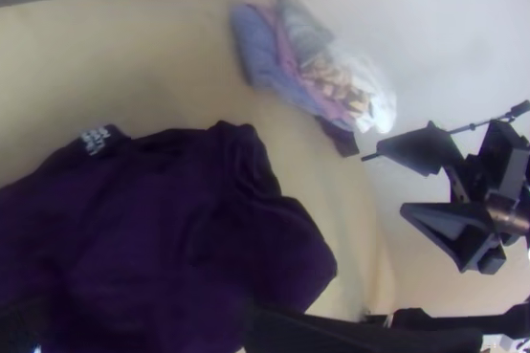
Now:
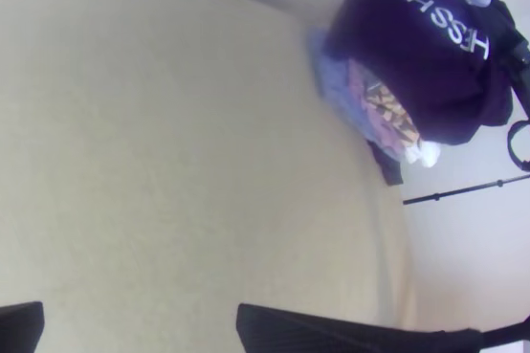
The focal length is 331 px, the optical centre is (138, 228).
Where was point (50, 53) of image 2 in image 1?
out of view
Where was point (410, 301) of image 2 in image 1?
[384, 275]
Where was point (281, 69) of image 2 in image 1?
[196, 67]
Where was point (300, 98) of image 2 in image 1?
[222, 93]
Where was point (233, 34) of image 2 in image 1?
[132, 45]
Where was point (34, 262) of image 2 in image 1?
out of view
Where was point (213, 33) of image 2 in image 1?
[106, 53]
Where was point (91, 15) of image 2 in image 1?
out of view
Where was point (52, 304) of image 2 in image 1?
out of view
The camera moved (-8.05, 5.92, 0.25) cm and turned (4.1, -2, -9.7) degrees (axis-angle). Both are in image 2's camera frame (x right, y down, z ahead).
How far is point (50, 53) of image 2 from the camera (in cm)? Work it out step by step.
In image 1: out of view, so can't triangulate
Estimated depth ≈ 23.3 cm
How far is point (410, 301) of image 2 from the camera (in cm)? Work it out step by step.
In image 1: (384, 275)
Lens distortion: too large to triangulate
Estimated depth ≈ 57.6 cm
